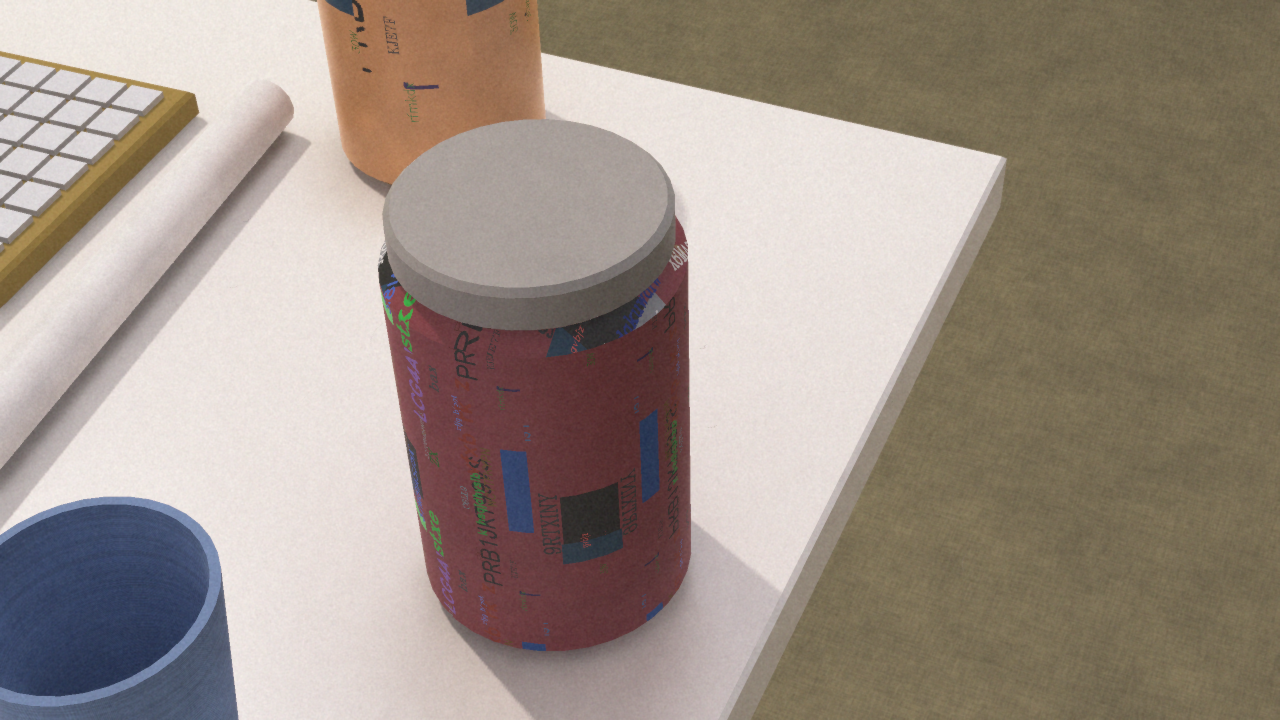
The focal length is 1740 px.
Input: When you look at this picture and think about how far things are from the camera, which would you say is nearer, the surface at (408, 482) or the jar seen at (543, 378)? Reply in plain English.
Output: Out of the surface at (408, 482) and the jar seen at (543, 378), closest to the camera is the jar seen at (543, 378).
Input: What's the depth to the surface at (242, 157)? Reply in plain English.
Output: Judging by eye, the surface at (242, 157) is 729 mm from the camera.
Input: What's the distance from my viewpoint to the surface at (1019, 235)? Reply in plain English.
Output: The depth of the surface at (1019, 235) is 1768 mm.
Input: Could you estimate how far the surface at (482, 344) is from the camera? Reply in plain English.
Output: The picture puts the surface at (482, 344) at a depth of 464 mm.
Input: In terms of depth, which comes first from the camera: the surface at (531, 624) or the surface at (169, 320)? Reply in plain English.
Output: Between the surface at (531, 624) and the surface at (169, 320), the one closer to the camera is the surface at (531, 624).
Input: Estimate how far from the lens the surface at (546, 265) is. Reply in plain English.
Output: From the lens, the surface at (546, 265) is about 460 mm away.
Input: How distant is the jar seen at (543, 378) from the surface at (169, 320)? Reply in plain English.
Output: distance from the surface at (169, 320) to the jar seen at (543, 378) is roughly 264 mm
